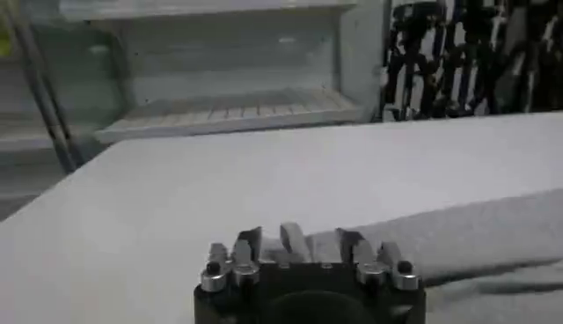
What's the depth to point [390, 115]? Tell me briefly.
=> It's 1.26 m away.
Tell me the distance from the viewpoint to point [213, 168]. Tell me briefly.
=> I'd estimate 0.49 m.
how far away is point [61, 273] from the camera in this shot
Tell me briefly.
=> Roughly 0.28 m from the viewpoint.
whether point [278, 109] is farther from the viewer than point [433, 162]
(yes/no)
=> yes
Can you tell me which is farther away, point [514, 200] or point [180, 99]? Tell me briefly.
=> Point [180, 99] sits farther back.
